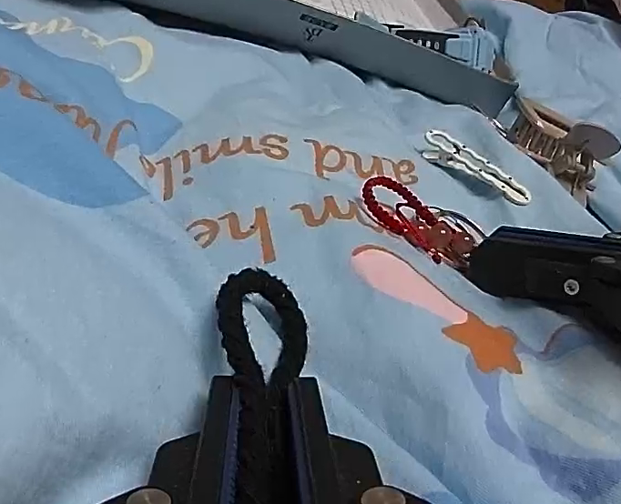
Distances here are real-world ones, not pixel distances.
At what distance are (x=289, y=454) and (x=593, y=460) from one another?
0.232 ft

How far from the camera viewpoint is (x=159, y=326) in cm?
11.1

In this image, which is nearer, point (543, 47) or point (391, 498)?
point (391, 498)

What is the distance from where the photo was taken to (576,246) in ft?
0.542

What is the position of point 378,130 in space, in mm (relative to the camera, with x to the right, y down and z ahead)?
(31, -55, 250)

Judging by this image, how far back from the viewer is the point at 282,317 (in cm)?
12.9

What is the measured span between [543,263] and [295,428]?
0.356ft

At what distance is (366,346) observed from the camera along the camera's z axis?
0.134 meters

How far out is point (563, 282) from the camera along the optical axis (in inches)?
6.42

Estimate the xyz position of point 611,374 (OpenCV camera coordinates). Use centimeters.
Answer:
(8.0, 3.2, 13.2)

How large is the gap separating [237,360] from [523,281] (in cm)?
10.3

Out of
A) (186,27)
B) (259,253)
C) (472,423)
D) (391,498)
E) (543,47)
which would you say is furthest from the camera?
(543,47)

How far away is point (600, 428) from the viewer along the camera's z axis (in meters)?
0.116

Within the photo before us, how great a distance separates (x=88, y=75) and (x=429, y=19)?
37.2 cm

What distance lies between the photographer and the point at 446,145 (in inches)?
10.05

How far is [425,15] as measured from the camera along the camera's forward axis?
0.495 m

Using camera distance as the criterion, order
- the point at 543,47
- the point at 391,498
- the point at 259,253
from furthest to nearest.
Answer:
the point at 543,47, the point at 259,253, the point at 391,498

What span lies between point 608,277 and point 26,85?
18.6 cm

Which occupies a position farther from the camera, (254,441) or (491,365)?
(491,365)

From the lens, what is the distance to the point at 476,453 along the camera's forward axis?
112 millimetres

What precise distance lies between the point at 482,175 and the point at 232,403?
0.176 meters

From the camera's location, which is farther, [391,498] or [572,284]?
[572,284]

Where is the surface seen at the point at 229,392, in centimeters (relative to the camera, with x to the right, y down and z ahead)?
(-1.5, 2.6, 10.2)
